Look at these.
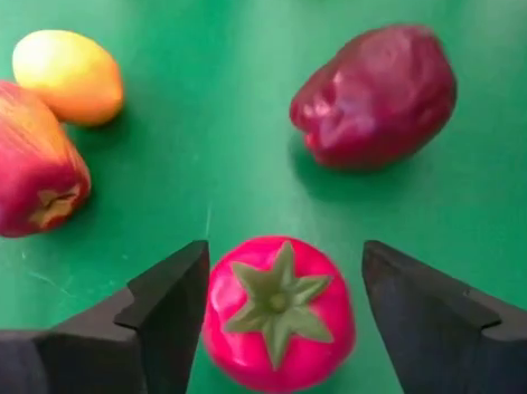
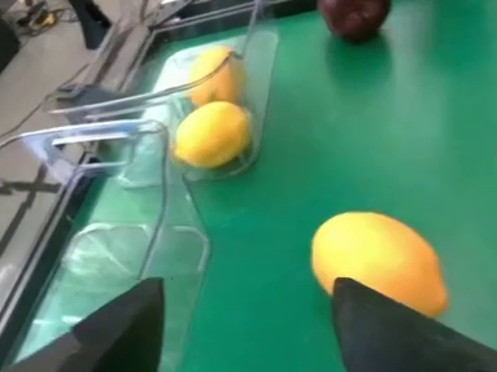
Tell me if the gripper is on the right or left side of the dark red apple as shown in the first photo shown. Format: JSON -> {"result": "right"}
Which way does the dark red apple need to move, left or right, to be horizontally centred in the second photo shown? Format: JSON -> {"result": "left"}
